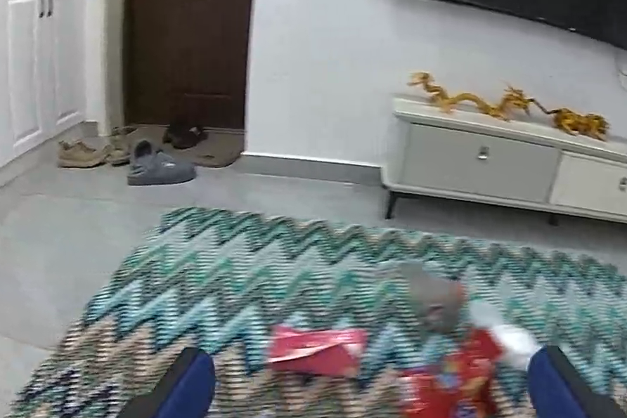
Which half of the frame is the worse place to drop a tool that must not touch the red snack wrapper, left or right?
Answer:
Right
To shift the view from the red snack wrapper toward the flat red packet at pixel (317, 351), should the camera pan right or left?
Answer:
Left
